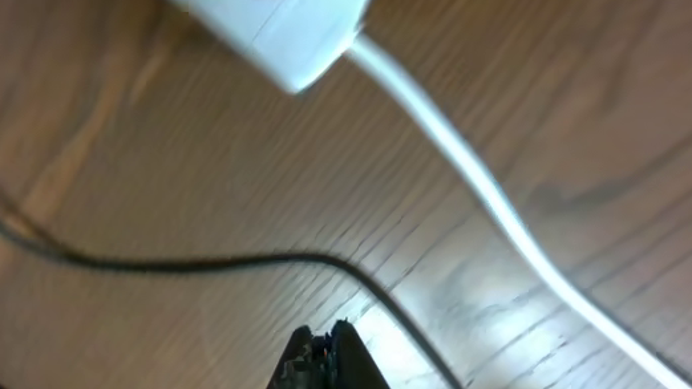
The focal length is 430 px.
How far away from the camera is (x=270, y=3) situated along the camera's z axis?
0.176 m

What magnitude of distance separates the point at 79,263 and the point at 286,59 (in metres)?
0.159

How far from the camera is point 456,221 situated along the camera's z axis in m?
0.223

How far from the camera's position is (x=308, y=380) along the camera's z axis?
0.070 m

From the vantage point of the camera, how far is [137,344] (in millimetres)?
234

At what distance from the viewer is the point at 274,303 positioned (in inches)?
9.08

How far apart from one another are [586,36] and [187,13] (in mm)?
185

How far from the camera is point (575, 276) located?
0.230 metres

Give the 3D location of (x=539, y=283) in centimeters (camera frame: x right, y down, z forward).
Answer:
(10.1, 4.7, 23.2)

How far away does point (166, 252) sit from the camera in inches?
8.78

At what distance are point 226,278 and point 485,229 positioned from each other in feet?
0.451

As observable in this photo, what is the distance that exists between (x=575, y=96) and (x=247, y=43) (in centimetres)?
15.4

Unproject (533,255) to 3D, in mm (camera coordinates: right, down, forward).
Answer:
(96, 32, 229)

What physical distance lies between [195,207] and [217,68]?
7.1cm

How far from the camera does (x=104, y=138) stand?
210mm

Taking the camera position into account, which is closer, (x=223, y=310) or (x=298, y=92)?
(x=298, y=92)

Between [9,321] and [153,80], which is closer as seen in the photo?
[153,80]

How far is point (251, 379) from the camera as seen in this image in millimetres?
240

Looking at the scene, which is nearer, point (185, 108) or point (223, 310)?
point (185, 108)

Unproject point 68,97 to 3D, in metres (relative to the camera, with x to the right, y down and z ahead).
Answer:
(-0.139, -0.049, 0.205)

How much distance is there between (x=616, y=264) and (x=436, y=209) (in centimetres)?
9.9
